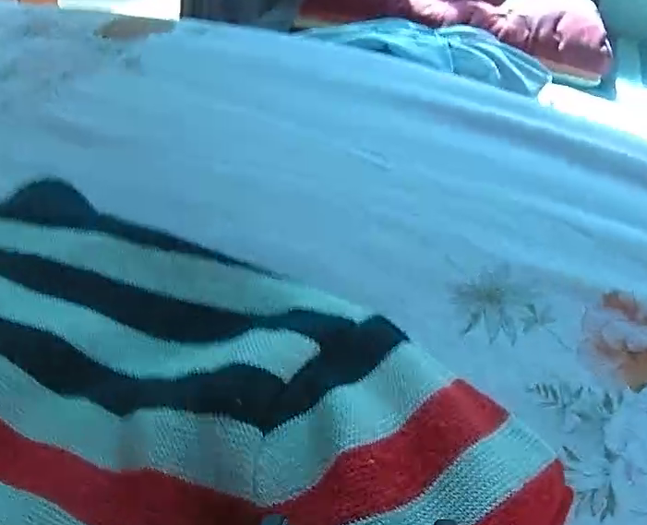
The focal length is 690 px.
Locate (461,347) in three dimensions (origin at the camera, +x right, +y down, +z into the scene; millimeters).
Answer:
(55, 34, 271)

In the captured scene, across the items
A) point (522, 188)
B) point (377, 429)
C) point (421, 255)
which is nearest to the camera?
point (377, 429)

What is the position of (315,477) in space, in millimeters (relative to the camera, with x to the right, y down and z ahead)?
(-2, 55, 172)

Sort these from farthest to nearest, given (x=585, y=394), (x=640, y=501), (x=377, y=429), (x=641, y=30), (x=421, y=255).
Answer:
(x=641, y=30), (x=421, y=255), (x=585, y=394), (x=640, y=501), (x=377, y=429)

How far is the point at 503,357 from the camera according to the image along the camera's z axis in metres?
0.268

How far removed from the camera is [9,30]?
0.533 m

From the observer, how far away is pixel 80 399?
19.7 cm

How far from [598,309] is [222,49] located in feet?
1.116

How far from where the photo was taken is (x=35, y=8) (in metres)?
0.581

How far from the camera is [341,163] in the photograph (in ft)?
1.229

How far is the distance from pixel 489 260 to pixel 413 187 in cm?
6.5

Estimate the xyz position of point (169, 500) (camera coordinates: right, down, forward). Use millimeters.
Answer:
(-40, 60, 166)

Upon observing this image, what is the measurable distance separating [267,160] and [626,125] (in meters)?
1.001

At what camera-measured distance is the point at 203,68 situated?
1.543 ft

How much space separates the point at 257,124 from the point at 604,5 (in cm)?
154.5

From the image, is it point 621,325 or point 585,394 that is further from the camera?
point 621,325

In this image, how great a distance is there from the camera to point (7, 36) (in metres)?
0.521

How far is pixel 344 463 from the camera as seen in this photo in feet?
0.578

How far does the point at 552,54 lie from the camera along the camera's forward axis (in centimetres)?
125.8

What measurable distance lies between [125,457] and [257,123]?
267 millimetres

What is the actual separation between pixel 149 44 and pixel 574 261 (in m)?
0.356

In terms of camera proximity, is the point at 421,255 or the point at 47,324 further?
the point at 421,255

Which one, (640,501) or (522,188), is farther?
(522,188)
